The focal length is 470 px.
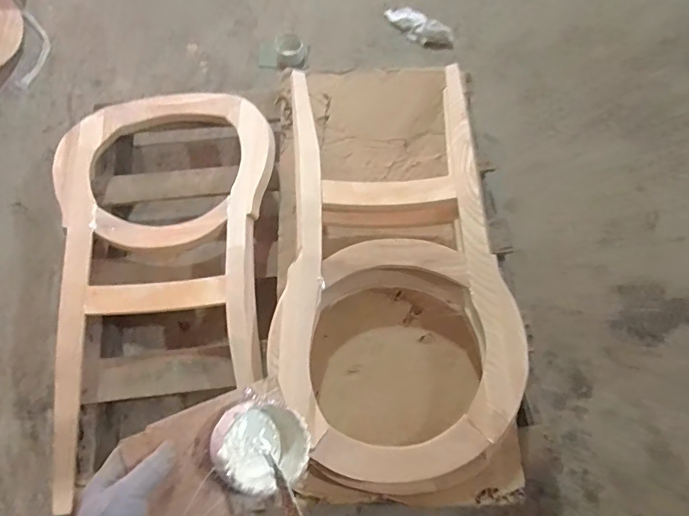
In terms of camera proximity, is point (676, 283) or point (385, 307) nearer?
point (385, 307)

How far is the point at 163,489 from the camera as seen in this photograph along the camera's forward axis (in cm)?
43.4

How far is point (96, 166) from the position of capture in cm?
120.5

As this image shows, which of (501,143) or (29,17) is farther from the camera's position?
(29,17)

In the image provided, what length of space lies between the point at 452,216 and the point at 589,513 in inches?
27.46

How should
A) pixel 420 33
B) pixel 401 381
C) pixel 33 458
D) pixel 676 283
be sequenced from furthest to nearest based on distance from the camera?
1. pixel 420 33
2. pixel 676 283
3. pixel 33 458
4. pixel 401 381

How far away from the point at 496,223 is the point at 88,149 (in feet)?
3.220

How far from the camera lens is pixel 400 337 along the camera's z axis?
1.007 meters

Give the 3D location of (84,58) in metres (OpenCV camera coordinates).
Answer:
(-0.823, -0.632, 1.497)

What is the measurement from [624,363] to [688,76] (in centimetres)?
93.7

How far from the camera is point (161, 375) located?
3.252ft

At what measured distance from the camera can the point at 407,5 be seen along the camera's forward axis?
5.171 feet

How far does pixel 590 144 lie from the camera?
4.482 ft

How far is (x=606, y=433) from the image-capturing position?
3.452ft

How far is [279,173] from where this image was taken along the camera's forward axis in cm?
116.5

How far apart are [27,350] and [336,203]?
83.8cm

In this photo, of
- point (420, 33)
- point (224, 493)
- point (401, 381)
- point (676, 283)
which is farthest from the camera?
point (420, 33)

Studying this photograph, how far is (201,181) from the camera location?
3.907ft

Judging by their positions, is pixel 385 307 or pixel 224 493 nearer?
pixel 224 493

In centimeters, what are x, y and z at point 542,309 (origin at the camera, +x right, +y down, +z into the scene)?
(49.5, 12.9, 118.0)

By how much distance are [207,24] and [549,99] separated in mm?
1120

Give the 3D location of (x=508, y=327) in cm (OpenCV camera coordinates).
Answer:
(30.6, 12.9, 88.3)

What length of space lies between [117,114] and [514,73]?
1.140 m
